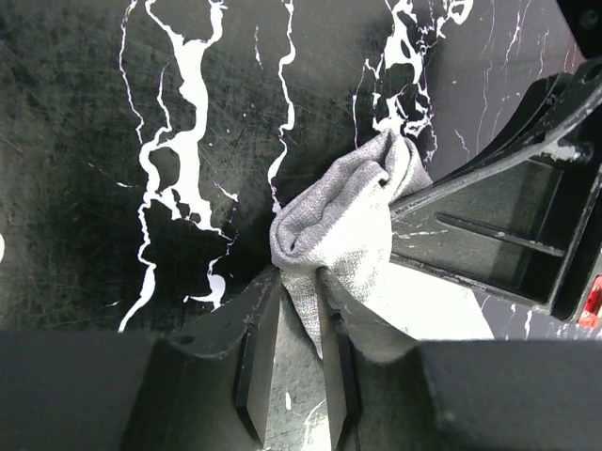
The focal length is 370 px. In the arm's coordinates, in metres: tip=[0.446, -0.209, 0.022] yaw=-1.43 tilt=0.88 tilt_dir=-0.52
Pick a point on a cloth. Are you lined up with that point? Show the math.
Cloth: at (335, 225)
Where the gripper would land if lowered vertically: (297, 276)
Gap right in the image: about 0.007 m
Gap up in the image: about 0.022 m
Image right, in the arm's axes = (cos(yaw), sin(yaw)) = (cos(-1.43), sin(-1.43)) = (0.140, -0.990)
Image up, in the arm's axes = (-sin(yaw), cos(yaw)) = (0.990, 0.140)
Move = gap right * image right + gap up * image up = 0.007 * (0.140, -0.990) + 0.022 * (0.990, 0.140) = (0.023, -0.004) m
Goal = tip + move = (0.446, -0.209) + (0.023, -0.004) = (0.469, -0.213) m
Distance to move = sqrt(0.023^2 + (-0.004)^2) = 0.023 m
Lined up (within 0.02 m)? 0.023 >= 0.02, so no
